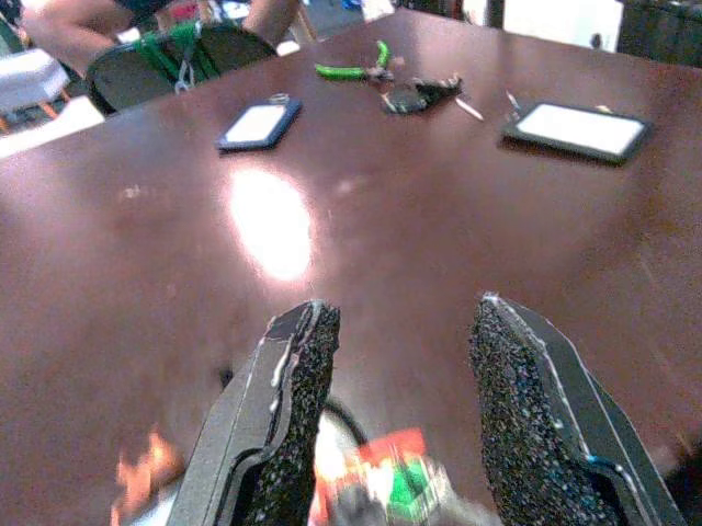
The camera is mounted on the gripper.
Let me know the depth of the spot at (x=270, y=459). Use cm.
Depth: 6.6 cm.

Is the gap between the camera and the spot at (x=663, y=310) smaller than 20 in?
yes

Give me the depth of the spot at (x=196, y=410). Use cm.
Looks like 23.7 cm.

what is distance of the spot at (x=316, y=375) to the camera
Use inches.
That's 3.5 in.

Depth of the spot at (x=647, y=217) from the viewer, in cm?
About 27.0 cm from the camera.

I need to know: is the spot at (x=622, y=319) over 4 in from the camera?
yes

